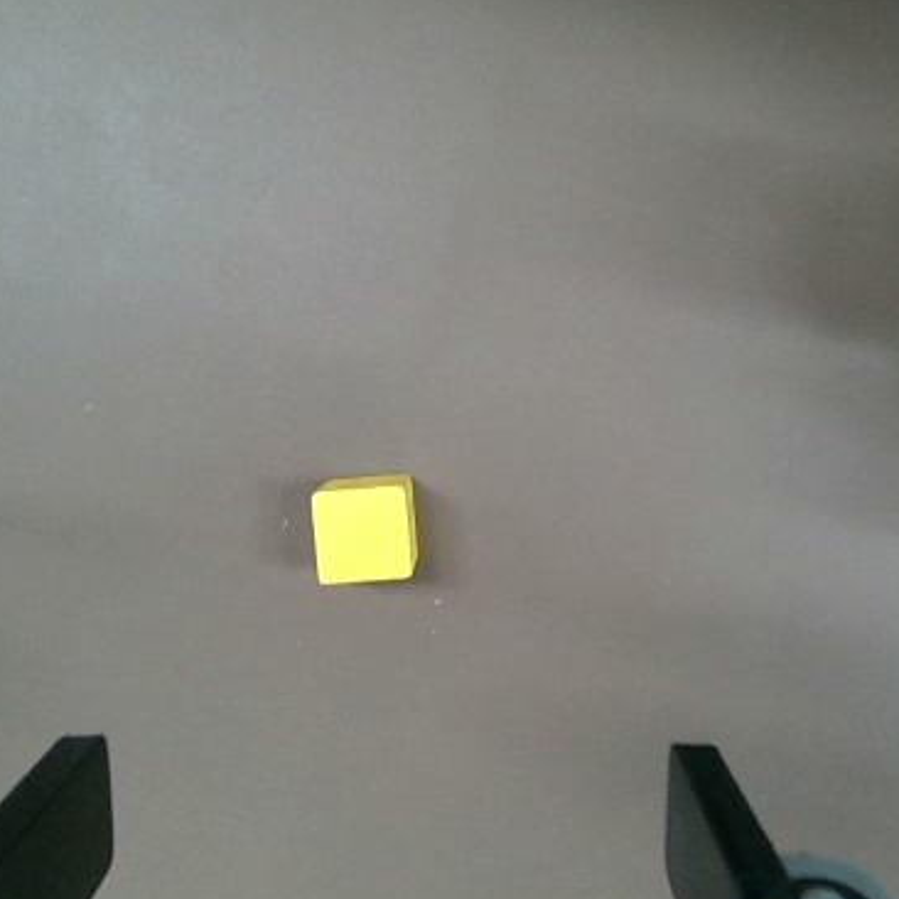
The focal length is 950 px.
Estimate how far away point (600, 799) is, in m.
0.553
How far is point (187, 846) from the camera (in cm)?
56.2
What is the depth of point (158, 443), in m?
0.545
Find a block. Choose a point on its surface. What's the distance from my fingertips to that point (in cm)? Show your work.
Where the fingertips would meet: at (398, 767), depth ≈ 16.4 cm
Block: at (364, 517), depth ≈ 49.3 cm
Ahead = object depth − fingertip depth = 49.3 − 16.4 = 32.9 cm
Right of the fingertips ≈ -3.9 cm
Down from the fingertips ≈ -1.0 cm
Distance = √(ahead² + right² + down²) = √(32.9² + (-3.9)² + (-1.0)²) = 33.1 cm
